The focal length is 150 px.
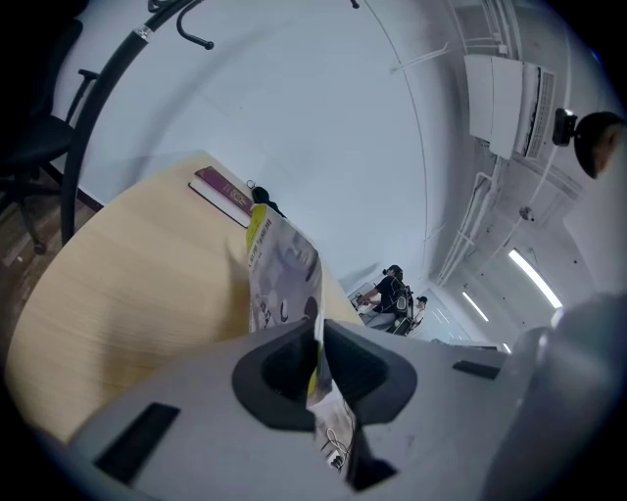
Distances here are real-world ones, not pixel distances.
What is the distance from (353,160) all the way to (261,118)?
65.4 centimetres

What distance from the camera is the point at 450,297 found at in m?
3.679

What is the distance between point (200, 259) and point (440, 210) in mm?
2923

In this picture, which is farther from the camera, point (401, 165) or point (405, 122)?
point (401, 165)

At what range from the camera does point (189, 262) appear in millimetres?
197

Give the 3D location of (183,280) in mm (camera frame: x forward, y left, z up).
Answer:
(169, 193, -46)

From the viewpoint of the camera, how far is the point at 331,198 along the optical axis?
3.583 ft

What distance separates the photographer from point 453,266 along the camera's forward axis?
9.879ft

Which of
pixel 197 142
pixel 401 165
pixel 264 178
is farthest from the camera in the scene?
pixel 401 165

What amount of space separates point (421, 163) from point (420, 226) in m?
1.094

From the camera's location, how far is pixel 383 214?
145.7cm

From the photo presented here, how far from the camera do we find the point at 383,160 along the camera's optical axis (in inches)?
40.84

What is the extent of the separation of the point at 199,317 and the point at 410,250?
2884mm

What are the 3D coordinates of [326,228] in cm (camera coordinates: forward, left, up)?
(127.1, -8.3, 17.4)

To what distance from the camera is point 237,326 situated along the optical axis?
19.7 cm

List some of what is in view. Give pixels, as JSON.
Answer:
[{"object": "coloured cover", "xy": [278, 270]}]

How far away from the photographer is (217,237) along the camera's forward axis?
0.977ft

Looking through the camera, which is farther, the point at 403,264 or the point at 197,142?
the point at 403,264
